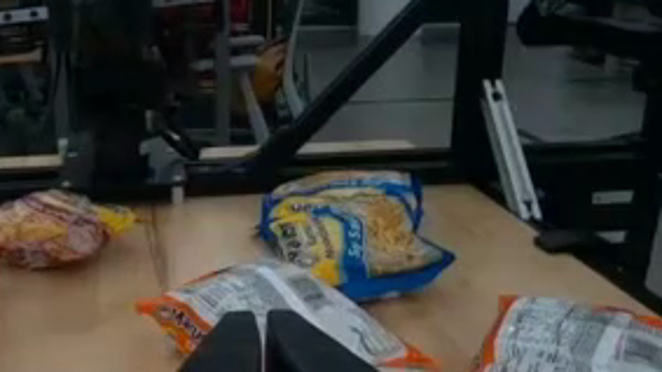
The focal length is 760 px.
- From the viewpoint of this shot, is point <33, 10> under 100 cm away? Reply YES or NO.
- YES
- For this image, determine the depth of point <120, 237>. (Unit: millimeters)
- 647 mm
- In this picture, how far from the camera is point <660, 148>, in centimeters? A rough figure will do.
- 91 cm
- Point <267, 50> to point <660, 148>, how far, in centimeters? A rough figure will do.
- 244 cm
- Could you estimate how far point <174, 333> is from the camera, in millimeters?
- 462 mm
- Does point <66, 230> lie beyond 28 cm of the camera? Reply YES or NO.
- YES
